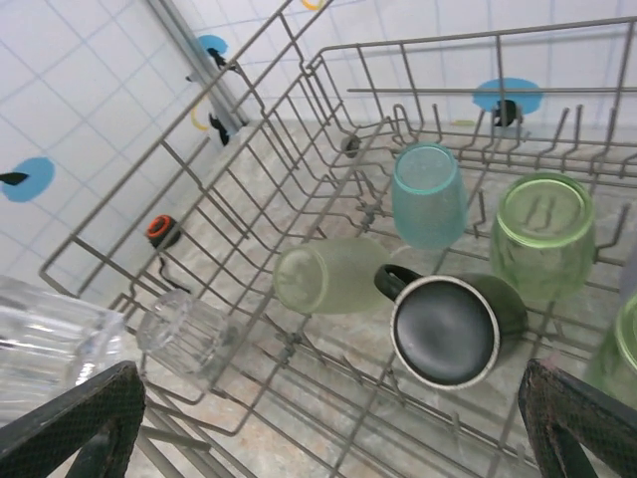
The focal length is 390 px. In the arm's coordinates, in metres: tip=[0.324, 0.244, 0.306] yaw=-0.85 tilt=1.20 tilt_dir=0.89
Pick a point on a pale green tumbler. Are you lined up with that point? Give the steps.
Pale green tumbler: pixel (321, 276)
Spot straight below the gripper: below the picture
Offset right in the picture ≈ -0.074 m
Offset up in the picture ≈ 0.155 m
Picture right, in the arm's axes = (cos(yaw), sin(yaw)) = (cos(-0.85), sin(-0.85)) = (0.660, -0.751)
Picture up, in the arm's axes = (-sin(yaw), cos(yaw)) = (0.751, 0.660)
Move = offset right * picture right + offset up * picture up = -0.074 * (0.660, -0.751) + 0.155 * (0.751, 0.660) = (0.068, 0.158) m
New position = tip + move = (0.324, 0.244) + (0.068, 0.158) = (0.392, 0.402) m
Length of the move = sqrt(0.068^2 + 0.158^2) = 0.172 m
Lined up (within 0.02 m)? 0.172 >= 0.02, so no
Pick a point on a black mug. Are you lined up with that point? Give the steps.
Black mug: pixel (456, 324)
Spot straight below the gripper: below the picture
Offset right in the picture ≈ 0.022 m
Offset up in the picture ≈ 0.098 m
Picture right, in the arm's axes = (cos(yaw), sin(yaw)) = (cos(-0.85), sin(-0.85)) = (0.660, -0.751)
Picture up, in the arm's axes = (-sin(yaw), cos(yaw)) = (0.751, 0.660)
Move = offset right * picture right + offset up * picture up = 0.022 * (0.660, -0.751) + 0.098 * (0.751, 0.660) = (0.088, 0.048) m
New position = tip + move = (0.324, 0.244) + (0.088, 0.048) = (0.412, 0.292) m
Length of the move = sqrt(0.088^2 + 0.048^2) = 0.100 m
Lined up (within 0.02 m)? 0.100 >= 0.02, so no
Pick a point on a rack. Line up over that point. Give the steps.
Rack: pixel (319, 402)
Spot straight below the gripper: below the picture
Offset right in the picture ≈ -0.136 m
Offset up in the picture ≈ 0.100 m
Picture right, in the arm's axes = (cos(yaw), sin(yaw)) = (cos(-0.85), sin(-0.85)) = (0.660, -0.751)
Picture up, in the arm's axes = (-sin(yaw), cos(yaw)) = (0.751, 0.660)
Move = offset right * picture right + offset up * picture up = -0.136 * (0.660, -0.751) + 0.100 * (0.751, 0.660) = (-0.015, 0.168) m
New position = tip + move = (0.324, 0.244) + (-0.015, 0.168) = (0.309, 0.412) m
Length of the move = sqrt((-0.015)^2 + 0.168^2) = 0.169 m
Already lined up (within 0.02 m)? 0.169 >= 0.02, so no
